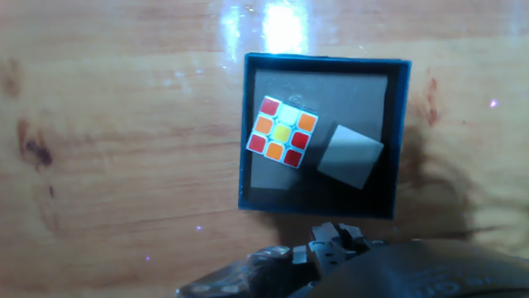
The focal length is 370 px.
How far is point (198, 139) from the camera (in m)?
0.426
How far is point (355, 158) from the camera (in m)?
0.363
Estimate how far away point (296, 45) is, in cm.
40.4
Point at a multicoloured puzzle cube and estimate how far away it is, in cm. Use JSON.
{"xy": [285, 124], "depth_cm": 35.5}
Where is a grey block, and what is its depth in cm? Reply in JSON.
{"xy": [351, 154], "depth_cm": 36.2}
